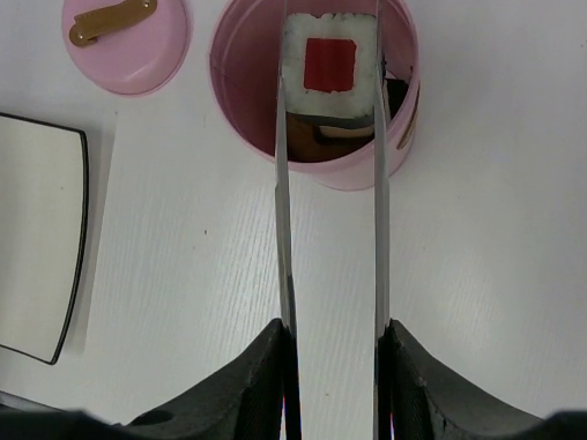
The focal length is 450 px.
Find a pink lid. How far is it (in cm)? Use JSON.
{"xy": [131, 61], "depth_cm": 37.1}
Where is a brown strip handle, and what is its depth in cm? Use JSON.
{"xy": [105, 21], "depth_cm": 36.1}
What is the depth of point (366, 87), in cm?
19.0
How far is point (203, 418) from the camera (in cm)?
7.2
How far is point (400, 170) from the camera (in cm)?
36.8
